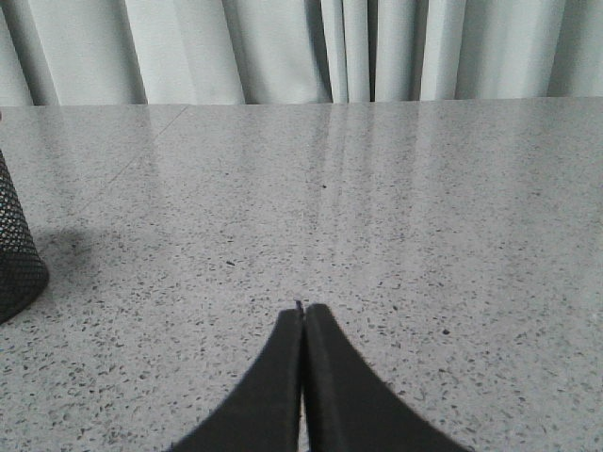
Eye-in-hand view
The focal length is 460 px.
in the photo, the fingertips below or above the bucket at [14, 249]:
Below.
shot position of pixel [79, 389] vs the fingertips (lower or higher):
Lower.
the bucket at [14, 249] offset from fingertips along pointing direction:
12.3 centimetres.
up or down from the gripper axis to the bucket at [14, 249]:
Down.
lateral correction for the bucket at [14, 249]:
Left.
